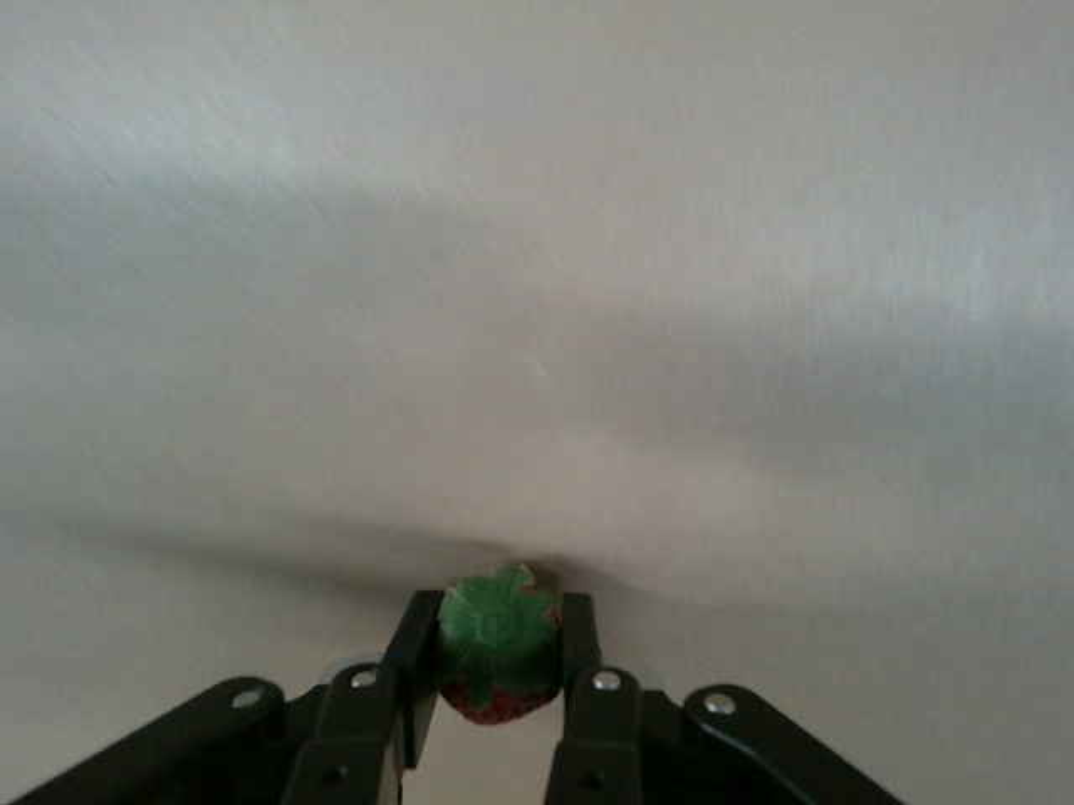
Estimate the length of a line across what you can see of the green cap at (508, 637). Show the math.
Real size ≈ 2.5 cm
Opposite edges: (440, 640), (558, 635)
Size in pixels = √((558 − 440)² + (640 − 635)²) = 118 px
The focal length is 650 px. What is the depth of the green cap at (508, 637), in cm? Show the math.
Distance = focal length × real size / size in pixels = 650 × 2.5 / 118 = 13.8 cm
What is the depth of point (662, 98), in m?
0.134
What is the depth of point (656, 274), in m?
0.141
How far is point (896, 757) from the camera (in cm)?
16.2
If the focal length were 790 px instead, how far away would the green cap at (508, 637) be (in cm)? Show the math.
Distance = focal length × real size / size in pixels = 790 × 2.5 / 118 = 16.7 cm
